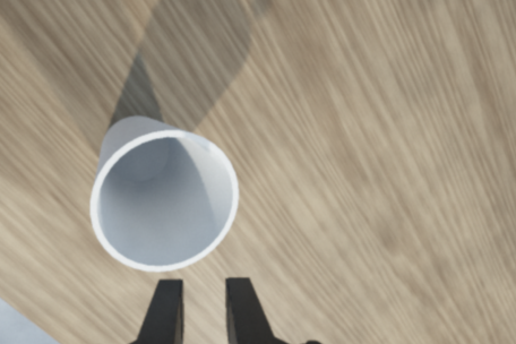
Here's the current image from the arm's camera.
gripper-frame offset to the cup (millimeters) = left: 31, up: 21 and forward: 126
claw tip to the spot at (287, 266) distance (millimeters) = 243
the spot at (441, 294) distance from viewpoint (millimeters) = 469
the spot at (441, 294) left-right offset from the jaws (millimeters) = right: 290
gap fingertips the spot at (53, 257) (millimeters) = 191
